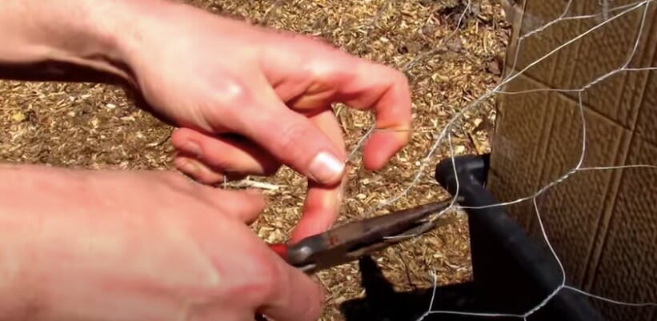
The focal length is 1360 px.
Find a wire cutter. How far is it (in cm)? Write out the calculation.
Location: (358, 238)
Endpoints: (285, 259), (458, 198)
Size in the image = √((458 - 285)² + (259 - 198)²) = 183 px
Real size ≈ 9.0 cm
Distance = focal length × real size / size in the image = 1360 × 9.0 / 183 = 66.9 cm
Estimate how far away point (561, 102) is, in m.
0.73
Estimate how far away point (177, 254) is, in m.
0.54
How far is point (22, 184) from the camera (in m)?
0.54
